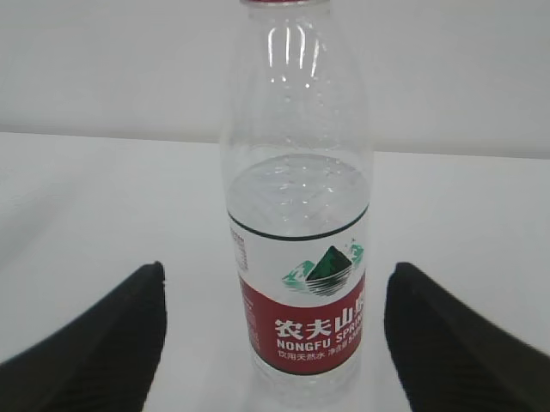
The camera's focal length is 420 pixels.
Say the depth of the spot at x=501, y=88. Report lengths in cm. About 40.9 cm
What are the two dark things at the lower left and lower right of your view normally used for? Gripping and holding objects
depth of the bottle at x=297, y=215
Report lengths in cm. About 16.3 cm
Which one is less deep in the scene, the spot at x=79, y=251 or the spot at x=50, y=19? The spot at x=79, y=251
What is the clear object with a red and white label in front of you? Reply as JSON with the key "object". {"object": "water bottle"}
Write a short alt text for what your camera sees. A clear plastic bottle of Nongfu Spring water stands on a white surface between two dark gripper fingers.
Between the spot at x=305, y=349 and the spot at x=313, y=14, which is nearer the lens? The spot at x=305, y=349
